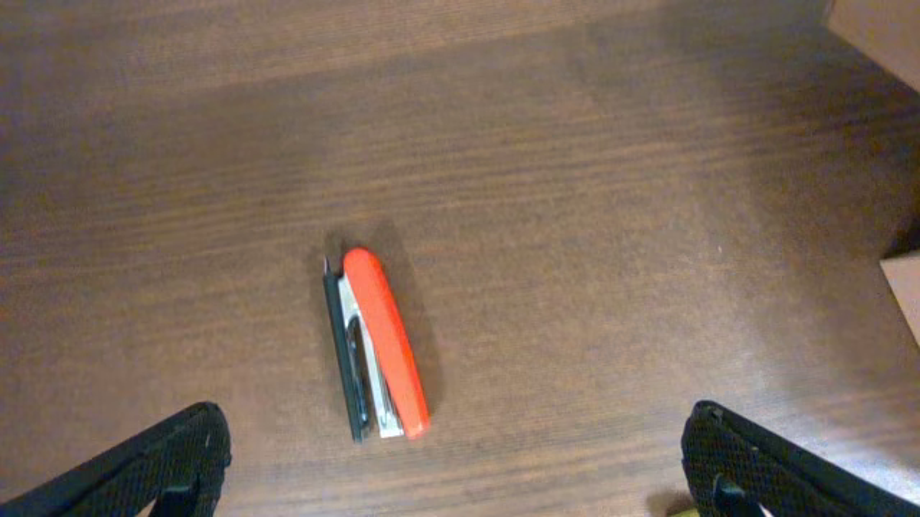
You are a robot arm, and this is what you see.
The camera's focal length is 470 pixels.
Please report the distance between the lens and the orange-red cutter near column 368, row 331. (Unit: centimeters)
roughly 25.0 cm
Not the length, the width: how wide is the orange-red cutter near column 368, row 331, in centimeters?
roughly 3.9 cm
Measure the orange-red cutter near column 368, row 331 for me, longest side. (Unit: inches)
roughly 4.0 in
